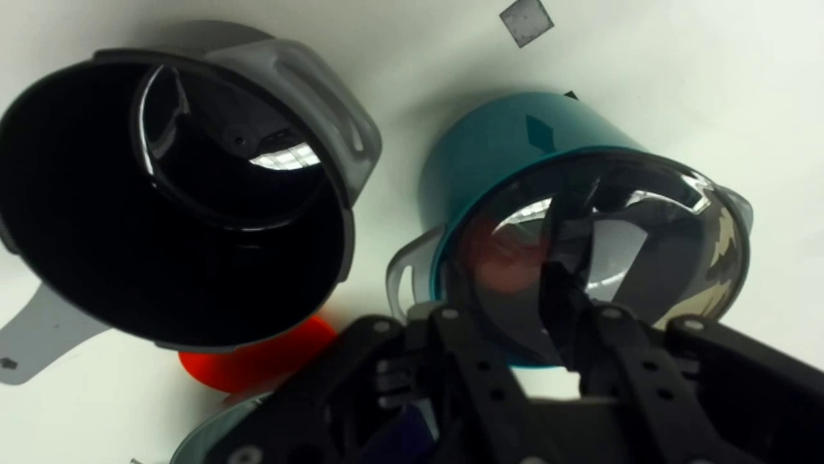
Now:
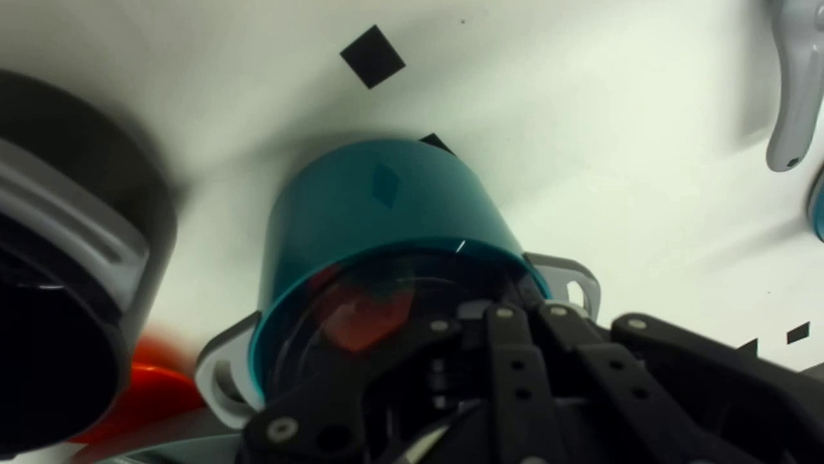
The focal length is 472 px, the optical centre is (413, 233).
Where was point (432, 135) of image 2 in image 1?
[571, 92]
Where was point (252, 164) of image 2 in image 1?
[411, 120]
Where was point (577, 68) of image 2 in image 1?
[708, 26]
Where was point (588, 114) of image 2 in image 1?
[715, 71]
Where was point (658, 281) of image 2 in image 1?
[776, 252]
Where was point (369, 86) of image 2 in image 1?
[520, 45]
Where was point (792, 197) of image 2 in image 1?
out of view
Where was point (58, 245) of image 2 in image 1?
[319, 142]
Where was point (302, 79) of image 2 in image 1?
[465, 40]
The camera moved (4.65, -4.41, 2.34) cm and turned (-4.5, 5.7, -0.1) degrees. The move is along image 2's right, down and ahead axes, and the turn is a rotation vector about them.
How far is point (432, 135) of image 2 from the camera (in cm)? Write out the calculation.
In image 1: (571, 92)
Lens distortion: small
With the camera's turn undone = (571, 92) rotated by (4.5, -5.7, 0.1) degrees = (524, 55)
Parallax in x = 524 - 432 = 92 px
Pixels from centre = 524 - 413 = 111 px
Depth = (focal length · move right - pixels from centre · move ahead) / parallax = (472 · 4.65 - 111 · 2.34) / 92 = (2194.8 - 259.74) / 92 = 1935.06 / 92 = 21.0 cm
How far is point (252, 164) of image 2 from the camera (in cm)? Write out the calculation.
In image 1: (411, 120)
Lens distortion: small
With the camera's turn undone = (411, 120) rotated by (4.5, -5.7, 0.1) degrees = (364, 79)
Parallax in x = 364 - 252 = 112 px
Pixels from centre = 364 - 413 = -49 px
Depth = (focal length · move right - pixels from centre · move ahead) / parallax = (472 · 4.65 - (-49) · 2.34) / 112 = (2194.8 - (-114.66)) / 112 = 2309.46 / 112 = 20.6 cm
